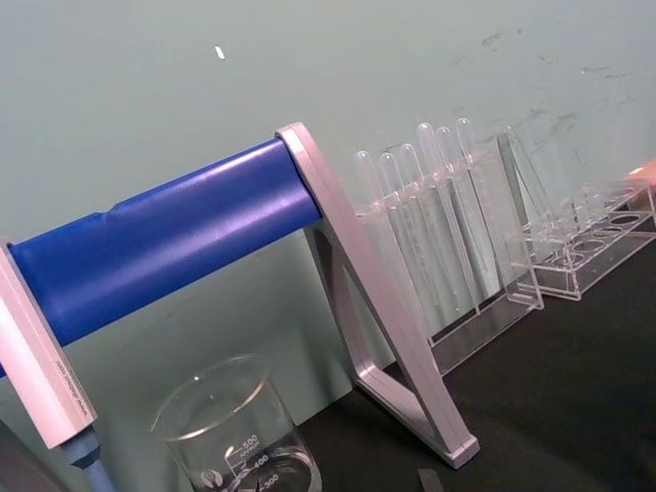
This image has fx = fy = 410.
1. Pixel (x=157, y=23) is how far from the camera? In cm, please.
37.0
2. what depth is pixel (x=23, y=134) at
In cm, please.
33.9
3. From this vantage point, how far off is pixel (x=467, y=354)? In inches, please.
17.3
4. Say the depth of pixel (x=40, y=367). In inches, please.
8.1
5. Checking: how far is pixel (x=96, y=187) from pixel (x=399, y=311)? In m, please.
0.290
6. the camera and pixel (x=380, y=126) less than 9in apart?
no
